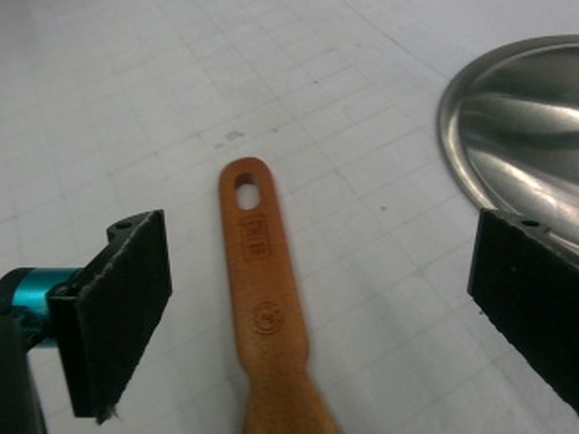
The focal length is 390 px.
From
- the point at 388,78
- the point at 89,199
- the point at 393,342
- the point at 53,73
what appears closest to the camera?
the point at 393,342

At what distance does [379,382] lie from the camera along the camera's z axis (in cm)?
13.2

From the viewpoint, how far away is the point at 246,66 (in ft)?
0.756

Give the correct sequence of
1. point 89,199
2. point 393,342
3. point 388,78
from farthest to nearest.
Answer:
point 388,78 > point 89,199 > point 393,342

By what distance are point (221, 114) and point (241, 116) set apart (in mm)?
11

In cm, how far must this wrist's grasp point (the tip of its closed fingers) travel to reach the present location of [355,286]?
4.7

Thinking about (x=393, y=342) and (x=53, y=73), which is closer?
(x=393, y=342)

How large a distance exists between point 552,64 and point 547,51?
0.011m

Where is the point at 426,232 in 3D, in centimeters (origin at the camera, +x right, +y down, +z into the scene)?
(5.5, 0.6, 16.1)

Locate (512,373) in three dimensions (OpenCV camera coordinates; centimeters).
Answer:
(7.3, 5.1, 13.0)

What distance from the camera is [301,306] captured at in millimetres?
148

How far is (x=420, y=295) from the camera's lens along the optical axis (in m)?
0.147

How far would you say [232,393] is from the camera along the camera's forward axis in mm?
133

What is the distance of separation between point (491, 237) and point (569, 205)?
3.70 inches

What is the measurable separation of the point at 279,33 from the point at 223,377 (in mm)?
204

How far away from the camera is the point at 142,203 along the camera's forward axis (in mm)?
181

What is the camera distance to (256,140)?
0.197m

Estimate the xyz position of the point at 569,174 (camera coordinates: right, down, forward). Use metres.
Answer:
(0.115, -0.017, 0.164)

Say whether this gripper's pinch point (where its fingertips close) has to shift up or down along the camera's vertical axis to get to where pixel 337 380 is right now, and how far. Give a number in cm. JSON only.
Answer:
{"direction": "down", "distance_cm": 4.9}

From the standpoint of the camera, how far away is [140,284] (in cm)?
8.2

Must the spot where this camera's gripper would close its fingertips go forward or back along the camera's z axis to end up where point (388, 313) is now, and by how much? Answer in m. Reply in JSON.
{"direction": "forward", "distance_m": 0.031}

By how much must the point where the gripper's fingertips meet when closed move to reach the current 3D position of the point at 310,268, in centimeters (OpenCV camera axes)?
(0.3, 1.4, 4.4)

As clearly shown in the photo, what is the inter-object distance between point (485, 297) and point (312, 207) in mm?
91

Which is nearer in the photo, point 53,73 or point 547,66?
point 547,66

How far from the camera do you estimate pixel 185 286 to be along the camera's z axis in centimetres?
15.6

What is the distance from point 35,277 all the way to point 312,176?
0.127 m

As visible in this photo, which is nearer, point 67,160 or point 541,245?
point 541,245
